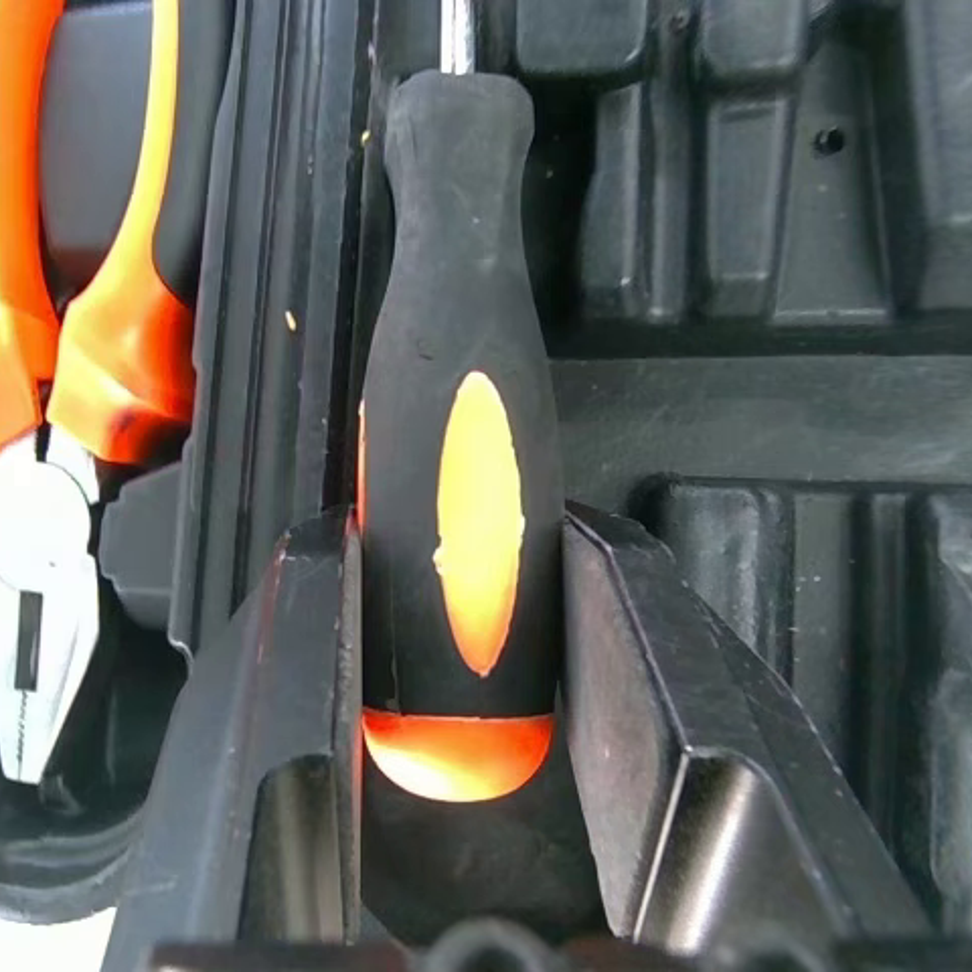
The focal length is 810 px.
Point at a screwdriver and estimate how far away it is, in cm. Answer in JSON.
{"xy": [456, 476], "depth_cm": 8.2}
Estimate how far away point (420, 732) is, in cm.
8.2
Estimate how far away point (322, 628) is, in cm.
6.7
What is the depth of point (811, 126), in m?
0.10
